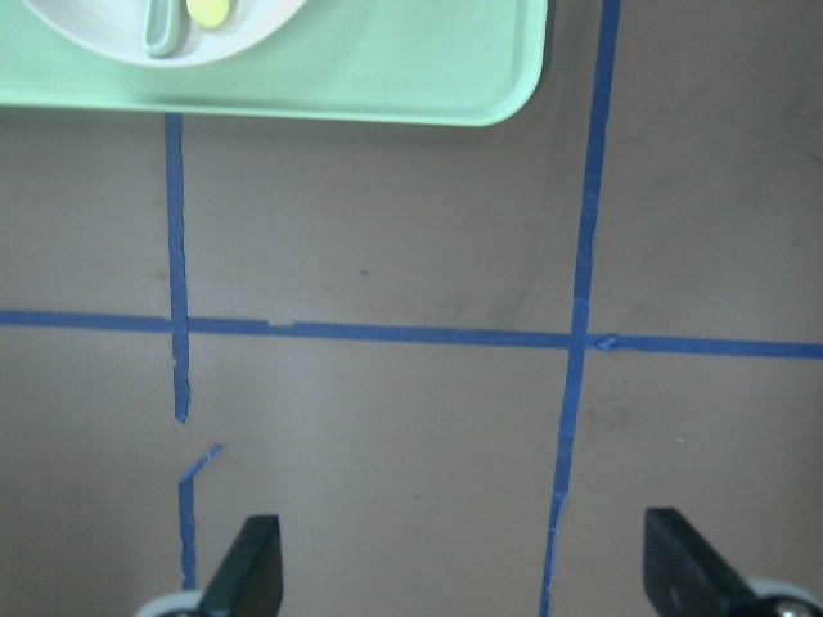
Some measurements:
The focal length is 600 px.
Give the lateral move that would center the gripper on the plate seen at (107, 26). Close to 0.173 meters to the left.
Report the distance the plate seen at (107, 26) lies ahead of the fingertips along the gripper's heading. Close to 0.167 meters.
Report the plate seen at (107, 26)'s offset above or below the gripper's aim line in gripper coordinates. It's 0.189 meters up in the gripper's frame.
